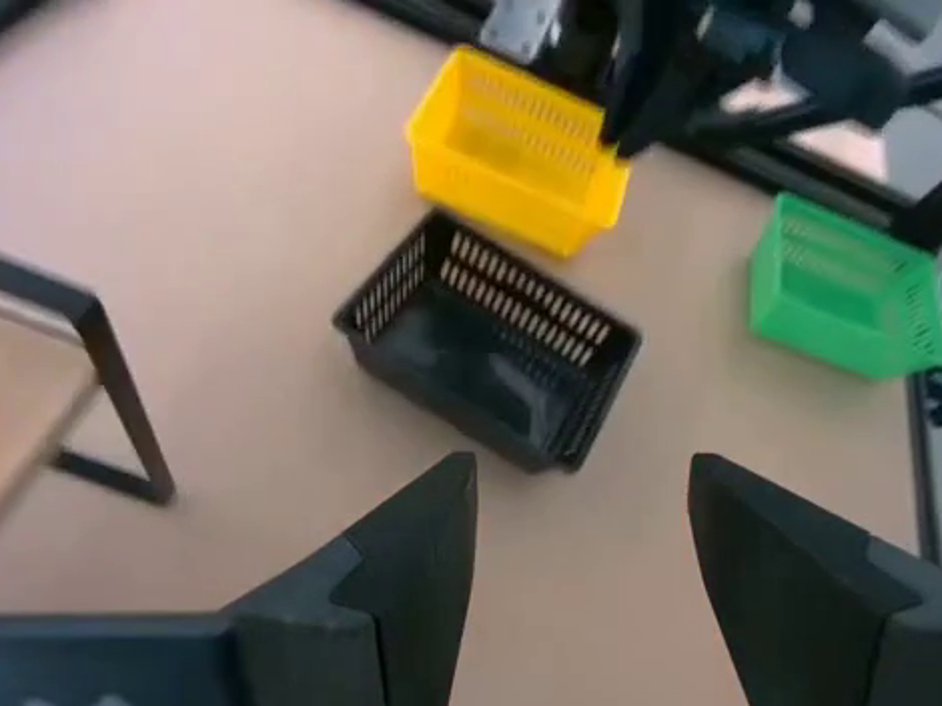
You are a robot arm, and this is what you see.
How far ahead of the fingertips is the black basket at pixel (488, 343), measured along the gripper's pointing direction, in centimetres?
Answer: Around 32.1 centimetres to go.
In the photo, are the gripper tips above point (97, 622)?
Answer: Yes.
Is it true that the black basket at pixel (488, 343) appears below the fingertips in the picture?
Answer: No.
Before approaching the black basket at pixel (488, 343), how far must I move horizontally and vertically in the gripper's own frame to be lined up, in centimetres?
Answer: Move 3.7 centimetres left and 7.9 centimetres down.
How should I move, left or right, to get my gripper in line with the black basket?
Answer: The answer is left.
